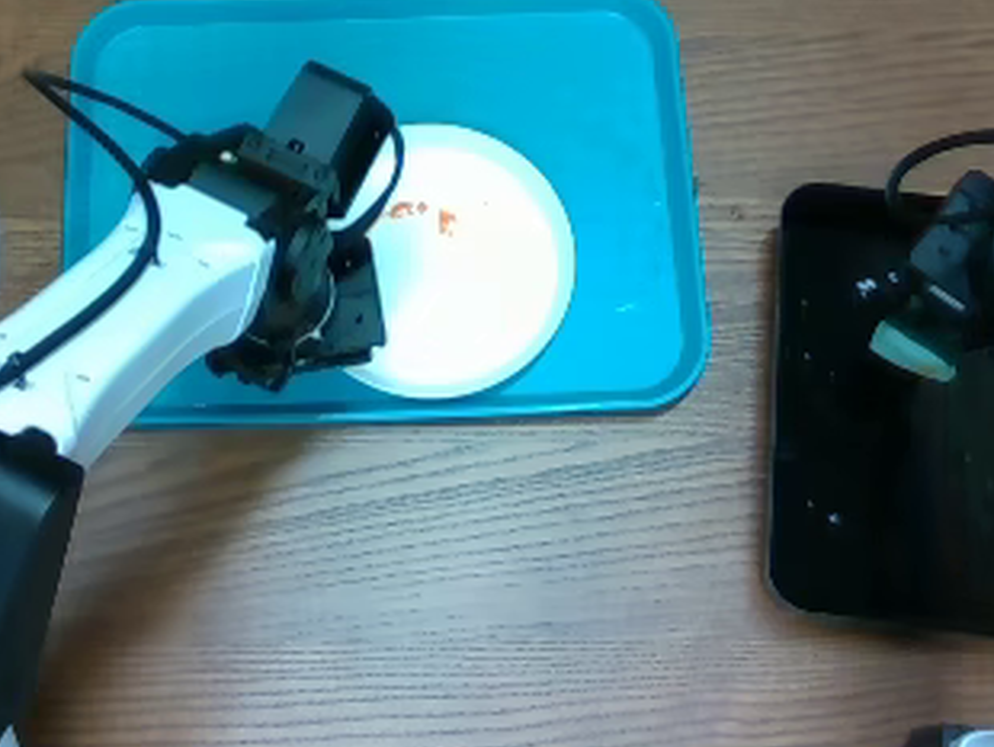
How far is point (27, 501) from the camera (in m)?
0.45
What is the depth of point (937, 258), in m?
0.76
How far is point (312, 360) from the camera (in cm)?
80.4
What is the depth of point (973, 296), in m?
0.75
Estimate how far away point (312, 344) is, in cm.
79.9
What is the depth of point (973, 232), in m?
0.76
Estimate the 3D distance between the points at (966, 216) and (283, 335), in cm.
36.1
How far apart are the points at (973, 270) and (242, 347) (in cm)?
38.4
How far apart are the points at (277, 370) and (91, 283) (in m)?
0.27
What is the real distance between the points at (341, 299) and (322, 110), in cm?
13.7
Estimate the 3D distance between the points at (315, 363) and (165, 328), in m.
0.27
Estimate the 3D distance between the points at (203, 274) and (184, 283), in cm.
1.2
